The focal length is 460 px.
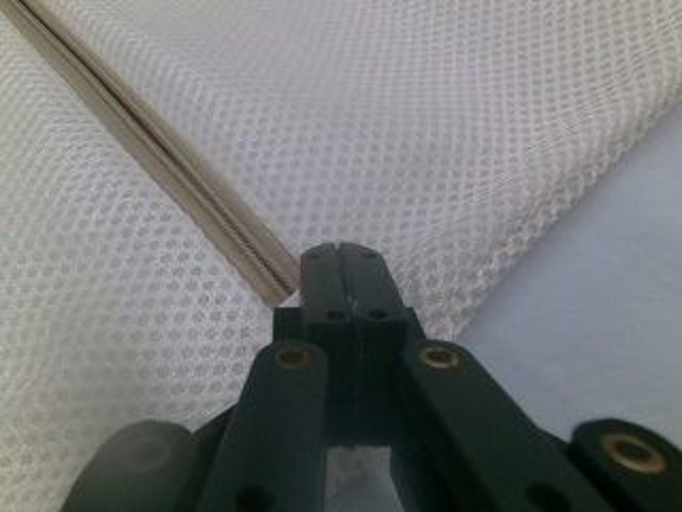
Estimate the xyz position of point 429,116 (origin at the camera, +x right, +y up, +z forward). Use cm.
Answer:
(2.7, 4.3, 14.5)

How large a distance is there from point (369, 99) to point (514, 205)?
0.223 ft

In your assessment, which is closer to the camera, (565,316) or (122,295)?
(122,295)

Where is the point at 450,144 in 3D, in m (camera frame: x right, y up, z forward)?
(0.031, 0.032, 0.134)

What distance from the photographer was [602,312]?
0.443 feet

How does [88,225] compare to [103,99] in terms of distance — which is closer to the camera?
[88,225]

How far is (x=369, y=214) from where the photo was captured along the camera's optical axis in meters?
0.11

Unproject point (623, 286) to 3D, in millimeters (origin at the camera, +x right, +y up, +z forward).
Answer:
(80, -9, 139)

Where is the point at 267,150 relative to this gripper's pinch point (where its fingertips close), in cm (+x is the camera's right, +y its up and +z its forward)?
(-1.9, 3.6, 1.5)

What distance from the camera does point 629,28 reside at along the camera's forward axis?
166mm

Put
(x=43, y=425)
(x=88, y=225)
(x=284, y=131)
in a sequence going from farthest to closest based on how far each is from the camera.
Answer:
(x=284, y=131)
(x=88, y=225)
(x=43, y=425)

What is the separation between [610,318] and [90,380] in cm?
13.2

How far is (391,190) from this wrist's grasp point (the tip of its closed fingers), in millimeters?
28

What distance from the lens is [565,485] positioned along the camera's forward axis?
0.05 metres

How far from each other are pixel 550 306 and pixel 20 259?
5.41 inches

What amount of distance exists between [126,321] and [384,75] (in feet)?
0.40

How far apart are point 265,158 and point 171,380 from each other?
65mm

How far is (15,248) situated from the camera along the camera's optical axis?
3.97 inches

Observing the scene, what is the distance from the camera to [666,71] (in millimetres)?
147

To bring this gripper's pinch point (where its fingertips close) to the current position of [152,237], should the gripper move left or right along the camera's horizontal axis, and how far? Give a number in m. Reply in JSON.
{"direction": "left", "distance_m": 0.041}

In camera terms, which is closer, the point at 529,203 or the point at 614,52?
the point at 529,203

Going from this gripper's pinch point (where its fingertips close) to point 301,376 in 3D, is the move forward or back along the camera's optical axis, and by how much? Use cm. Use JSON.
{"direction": "back", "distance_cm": 4.7}

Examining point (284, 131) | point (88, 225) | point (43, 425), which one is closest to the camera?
point (43, 425)

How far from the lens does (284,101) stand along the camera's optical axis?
0.15 m

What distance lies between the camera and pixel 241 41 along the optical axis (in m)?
0.18

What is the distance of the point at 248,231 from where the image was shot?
0.11m

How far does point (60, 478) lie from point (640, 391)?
0.431 feet
